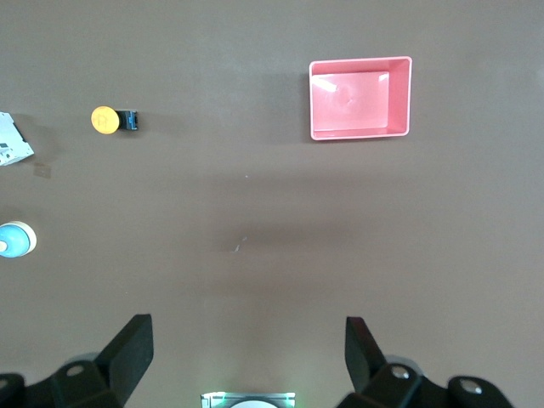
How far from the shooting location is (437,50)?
1.706ft

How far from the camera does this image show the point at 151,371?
671mm

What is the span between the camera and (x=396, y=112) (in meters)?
0.511

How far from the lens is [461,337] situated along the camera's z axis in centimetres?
65.5

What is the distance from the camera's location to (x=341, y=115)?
543 millimetres

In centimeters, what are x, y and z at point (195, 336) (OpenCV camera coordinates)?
(-15.5, 26.0, 65.0)

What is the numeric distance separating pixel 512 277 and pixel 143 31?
2.570 feet

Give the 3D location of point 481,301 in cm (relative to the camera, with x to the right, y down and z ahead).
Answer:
(40.3, 18.7, 63.4)

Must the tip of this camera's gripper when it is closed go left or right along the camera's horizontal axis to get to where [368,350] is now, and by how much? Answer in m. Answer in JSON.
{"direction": "right", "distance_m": 0.045}

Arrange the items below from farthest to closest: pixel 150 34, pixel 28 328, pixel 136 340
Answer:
pixel 28 328 > pixel 150 34 > pixel 136 340

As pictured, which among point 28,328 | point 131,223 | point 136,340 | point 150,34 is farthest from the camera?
point 28,328

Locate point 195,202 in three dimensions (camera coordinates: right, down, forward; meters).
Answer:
(-0.140, -0.005, 0.581)

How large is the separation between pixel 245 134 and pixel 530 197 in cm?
51.8

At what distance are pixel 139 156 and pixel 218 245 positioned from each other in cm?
20.5

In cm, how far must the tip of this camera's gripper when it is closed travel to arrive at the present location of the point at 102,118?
42.6

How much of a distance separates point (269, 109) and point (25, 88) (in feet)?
1.302

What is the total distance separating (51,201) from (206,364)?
1.405 ft

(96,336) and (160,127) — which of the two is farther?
(96,336)

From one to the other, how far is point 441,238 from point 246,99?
42.7 cm

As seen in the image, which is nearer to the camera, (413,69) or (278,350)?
(413,69)

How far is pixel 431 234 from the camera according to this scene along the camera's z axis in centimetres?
59.8

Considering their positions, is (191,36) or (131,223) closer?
(191,36)

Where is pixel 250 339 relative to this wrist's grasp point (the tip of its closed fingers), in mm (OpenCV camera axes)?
(-37, 207, 489)

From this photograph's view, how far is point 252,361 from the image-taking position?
0.666 meters

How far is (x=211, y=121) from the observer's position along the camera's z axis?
0.546m

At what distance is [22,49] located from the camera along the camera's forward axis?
51.6 cm

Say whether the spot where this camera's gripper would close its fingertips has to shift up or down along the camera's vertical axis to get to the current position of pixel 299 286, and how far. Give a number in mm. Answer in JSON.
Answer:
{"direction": "down", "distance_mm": 93}
